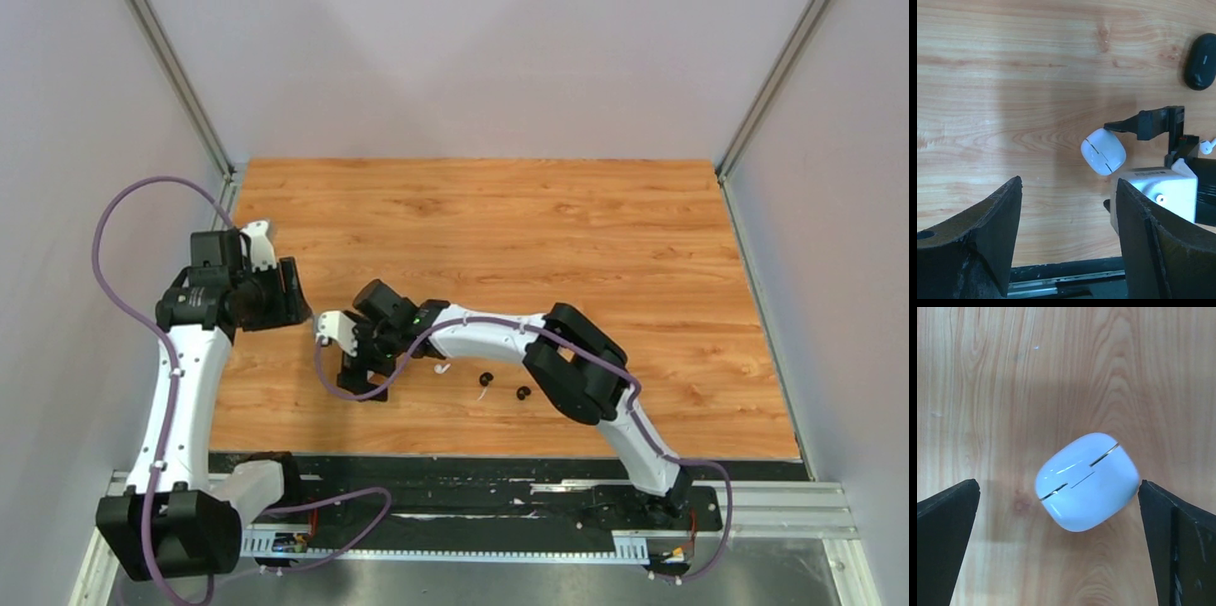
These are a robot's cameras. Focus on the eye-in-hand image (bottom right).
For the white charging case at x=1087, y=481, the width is 5.0 cm.
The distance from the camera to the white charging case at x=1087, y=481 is 13.4 cm.
